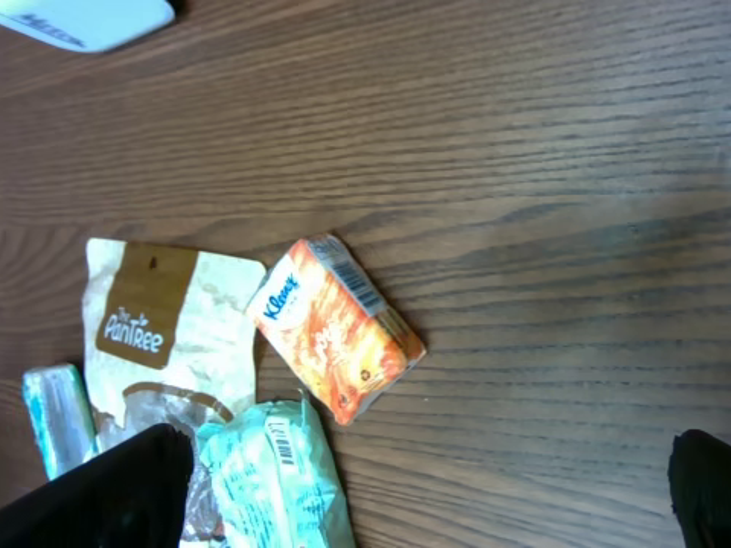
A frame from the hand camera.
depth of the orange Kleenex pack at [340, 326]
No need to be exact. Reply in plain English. It's 0.21 m away.
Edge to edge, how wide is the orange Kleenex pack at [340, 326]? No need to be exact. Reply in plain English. Looks like 0.07 m.
